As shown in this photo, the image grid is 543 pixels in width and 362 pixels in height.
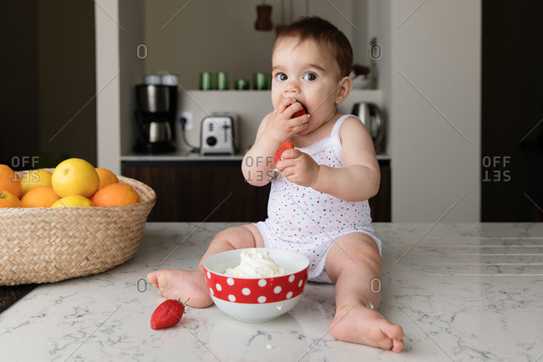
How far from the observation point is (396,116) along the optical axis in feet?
8.86

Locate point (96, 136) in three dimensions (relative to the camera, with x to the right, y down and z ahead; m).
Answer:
(-0.99, -0.25, 3.03)

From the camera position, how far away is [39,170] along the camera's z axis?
107 cm

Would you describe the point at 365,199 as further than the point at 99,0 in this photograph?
No

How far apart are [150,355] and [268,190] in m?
2.03

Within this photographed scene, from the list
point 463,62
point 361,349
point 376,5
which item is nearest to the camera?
point 361,349

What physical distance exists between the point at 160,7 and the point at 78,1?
3.63 ft

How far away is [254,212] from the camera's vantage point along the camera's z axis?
2.68 metres

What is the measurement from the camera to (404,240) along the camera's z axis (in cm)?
120

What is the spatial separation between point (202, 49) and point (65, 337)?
408cm

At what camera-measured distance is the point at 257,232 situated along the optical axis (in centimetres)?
102

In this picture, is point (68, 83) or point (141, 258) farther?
point (68, 83)

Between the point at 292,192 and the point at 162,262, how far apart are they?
280 mm

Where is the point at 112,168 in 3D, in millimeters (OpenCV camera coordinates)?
(-813, -64, 2748)

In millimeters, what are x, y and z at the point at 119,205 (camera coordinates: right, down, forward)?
(-273, 43, 964)

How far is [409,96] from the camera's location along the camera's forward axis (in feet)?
8.83

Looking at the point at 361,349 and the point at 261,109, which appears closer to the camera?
the point at 361,349

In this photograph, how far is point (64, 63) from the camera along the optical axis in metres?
3.35

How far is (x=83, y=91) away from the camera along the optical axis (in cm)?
330

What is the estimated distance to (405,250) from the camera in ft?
3.66

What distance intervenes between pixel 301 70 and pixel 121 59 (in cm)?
205

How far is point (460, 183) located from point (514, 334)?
212 cm

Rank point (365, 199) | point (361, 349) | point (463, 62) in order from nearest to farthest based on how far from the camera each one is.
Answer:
point (361, 349) → point (365, 199) → point (463, 62)
